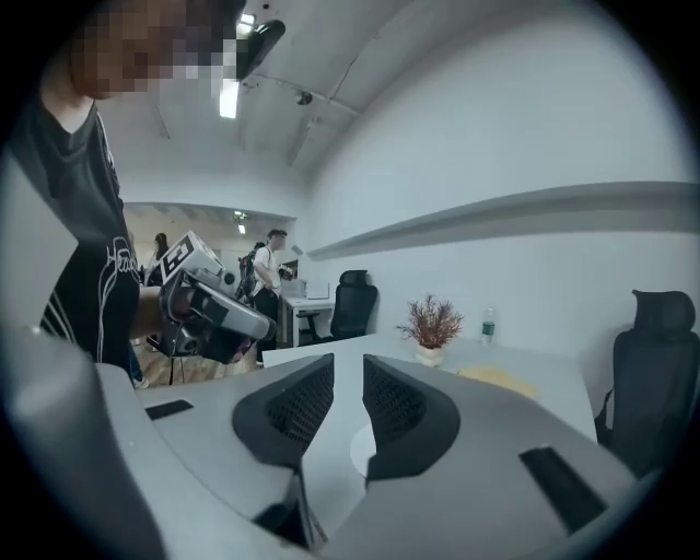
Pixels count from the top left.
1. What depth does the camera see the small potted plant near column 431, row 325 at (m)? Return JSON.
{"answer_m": 0.541}
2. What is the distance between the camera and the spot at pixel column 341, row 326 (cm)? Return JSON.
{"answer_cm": 116.8}
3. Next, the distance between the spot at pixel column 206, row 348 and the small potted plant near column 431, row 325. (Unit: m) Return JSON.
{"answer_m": 0.613}
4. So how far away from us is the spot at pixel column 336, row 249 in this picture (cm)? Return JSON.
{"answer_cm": 218.3}
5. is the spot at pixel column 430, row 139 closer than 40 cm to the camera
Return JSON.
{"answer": false}
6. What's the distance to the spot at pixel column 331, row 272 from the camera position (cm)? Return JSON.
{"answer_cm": 224.6}
